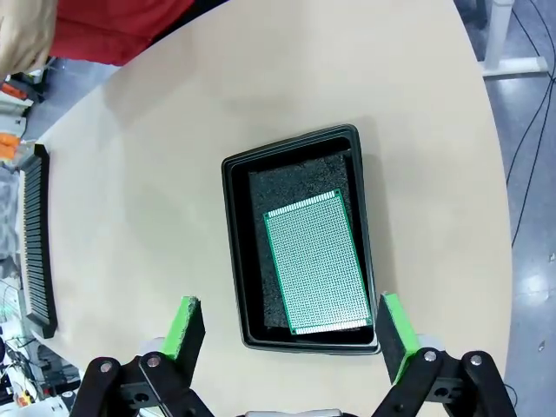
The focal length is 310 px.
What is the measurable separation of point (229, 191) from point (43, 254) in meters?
0.611

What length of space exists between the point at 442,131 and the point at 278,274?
19.8 cm

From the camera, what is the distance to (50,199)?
0.609 metres

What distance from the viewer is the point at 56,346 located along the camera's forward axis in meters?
0.621

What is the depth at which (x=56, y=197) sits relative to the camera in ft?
1.937

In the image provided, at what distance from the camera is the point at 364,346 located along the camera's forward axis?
0.773ft

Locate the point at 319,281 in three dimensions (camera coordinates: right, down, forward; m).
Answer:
(0.036, 0.059, 0.274)

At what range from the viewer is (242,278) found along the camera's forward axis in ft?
0.962

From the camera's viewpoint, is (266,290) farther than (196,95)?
No

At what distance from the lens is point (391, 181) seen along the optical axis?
254 millimetres

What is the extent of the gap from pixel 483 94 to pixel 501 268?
0.480ft

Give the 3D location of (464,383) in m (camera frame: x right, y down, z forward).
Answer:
(0.057, 0.051, 0.074)

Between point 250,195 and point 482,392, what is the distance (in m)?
0.273

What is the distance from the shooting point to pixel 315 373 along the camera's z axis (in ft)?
0.929

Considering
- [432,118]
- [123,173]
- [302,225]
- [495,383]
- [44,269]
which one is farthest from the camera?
[44,269]

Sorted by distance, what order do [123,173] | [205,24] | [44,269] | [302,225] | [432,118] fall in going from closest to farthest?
1. [432,118]
2. [302,225]
3. [205,24]
4. [123,173]
5. [44,269]

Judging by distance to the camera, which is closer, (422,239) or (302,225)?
(422,239)

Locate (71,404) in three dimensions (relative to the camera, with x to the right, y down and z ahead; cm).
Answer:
(-61.5, 56.1, 65.4)

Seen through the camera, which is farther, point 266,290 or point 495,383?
point 266,290

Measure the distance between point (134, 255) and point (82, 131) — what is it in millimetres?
308

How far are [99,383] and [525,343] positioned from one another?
1129 mm

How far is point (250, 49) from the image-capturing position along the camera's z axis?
0.327 meters

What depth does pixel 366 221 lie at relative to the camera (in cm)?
24.3
